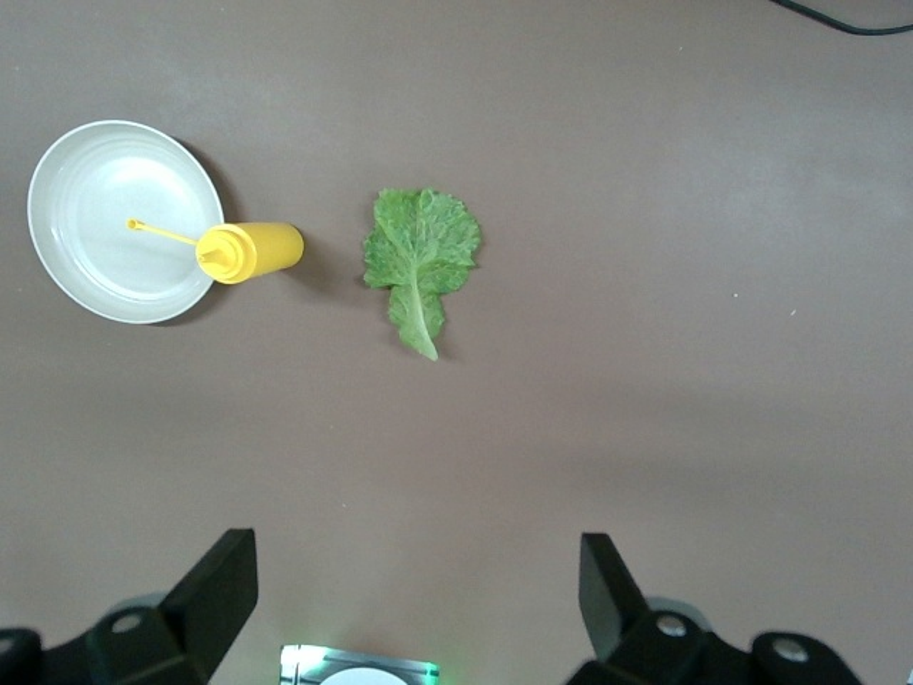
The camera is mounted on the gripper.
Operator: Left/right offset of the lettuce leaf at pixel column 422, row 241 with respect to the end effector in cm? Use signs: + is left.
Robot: 2.3
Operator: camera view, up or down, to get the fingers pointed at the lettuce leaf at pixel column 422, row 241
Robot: up
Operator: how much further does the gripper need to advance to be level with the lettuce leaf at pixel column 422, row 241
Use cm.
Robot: 41.2
